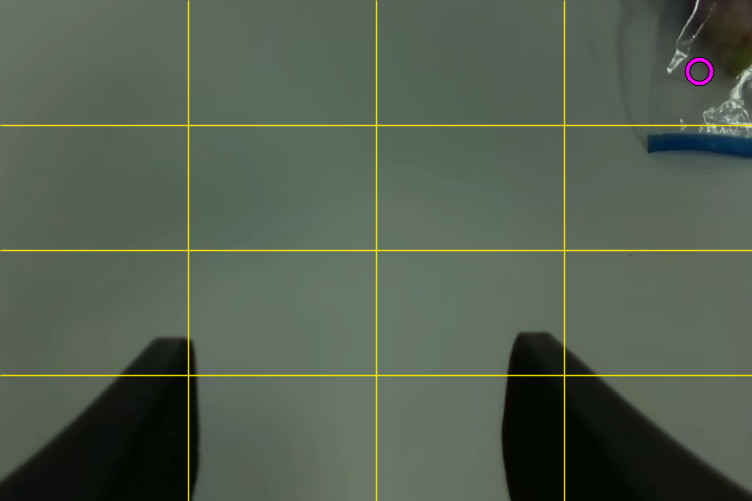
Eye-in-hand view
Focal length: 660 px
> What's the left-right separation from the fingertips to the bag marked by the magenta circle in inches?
Right: 9.3 in
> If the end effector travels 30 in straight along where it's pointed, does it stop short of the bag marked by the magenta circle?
No
